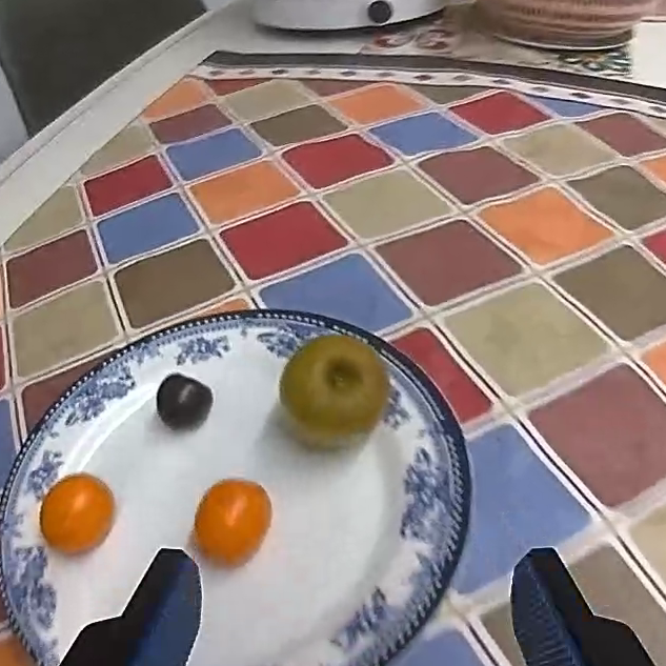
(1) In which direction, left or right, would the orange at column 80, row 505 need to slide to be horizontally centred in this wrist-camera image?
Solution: right
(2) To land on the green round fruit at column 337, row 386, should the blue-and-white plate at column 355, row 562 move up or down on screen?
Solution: up
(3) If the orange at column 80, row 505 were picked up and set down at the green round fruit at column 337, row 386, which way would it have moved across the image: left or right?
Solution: right
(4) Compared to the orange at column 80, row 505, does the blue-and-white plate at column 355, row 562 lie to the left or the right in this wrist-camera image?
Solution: right
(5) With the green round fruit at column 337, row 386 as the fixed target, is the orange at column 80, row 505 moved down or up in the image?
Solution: up
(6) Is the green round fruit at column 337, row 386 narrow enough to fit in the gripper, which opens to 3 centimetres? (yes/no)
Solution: no
